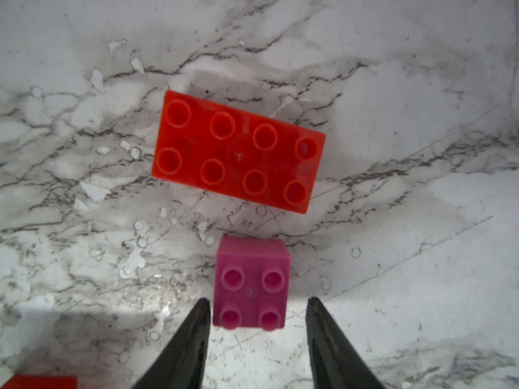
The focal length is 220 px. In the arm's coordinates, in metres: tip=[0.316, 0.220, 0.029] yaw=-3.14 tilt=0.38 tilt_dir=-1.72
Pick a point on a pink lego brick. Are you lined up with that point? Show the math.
Pink lego brick: pixel (253, 262)
Where the gripper would land: (261, 312)
Gap right in the image ≈ -0.004 m
Gap up in the image ≈ 0.023 m
Image right, in the arm's axes = (cos(yaw), sin(yaw)) = (cos(-3.14), sin(-3.14)) = (-1.000, -0.002)
Image up, in the arm's axes = (-sin(yaw), cos(yaw)) = (0.002, -1.000)
Move = gap right * image right + gap up * image up = -0.004 * (-1.000, -0.002) + 0.023 * (0.002, -1.000) = (0.004, -0.023) m
New position = tip + move = (0.316, 0.220) + (0.004, -0.023) = (0.320, 0.197) m
Length of the move = sqrt(0.004^2 + (-0.023)^2) = 0.023 m
Lined up (within 0.02 m)? 0.023 >= 0.02, so no
